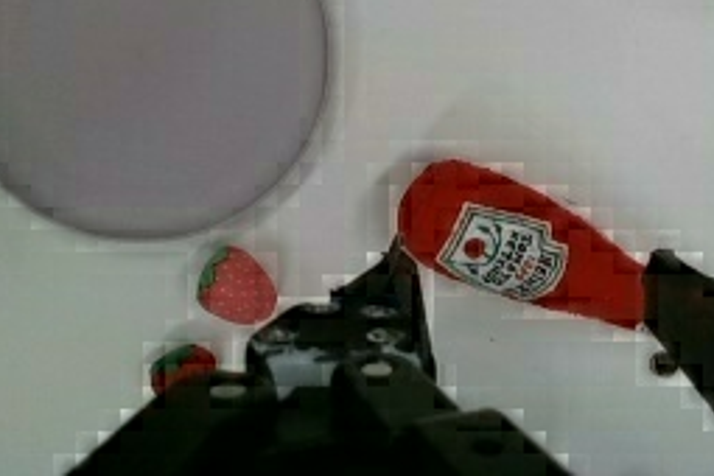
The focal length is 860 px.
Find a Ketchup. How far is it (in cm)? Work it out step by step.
Location: (519, 247)
Edges: (508, 297), (545, 197)
Apparent span = √((545 - 508)² + (297 - 197)²) = 107 px
Physical span ≈ 6.5 cm
Depth = focal length × physical span / apparent span = 860 × 6.5 / 107 = 52.2 cm
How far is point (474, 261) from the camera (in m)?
0.522
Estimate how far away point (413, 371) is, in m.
0.113
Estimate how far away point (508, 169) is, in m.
0.534
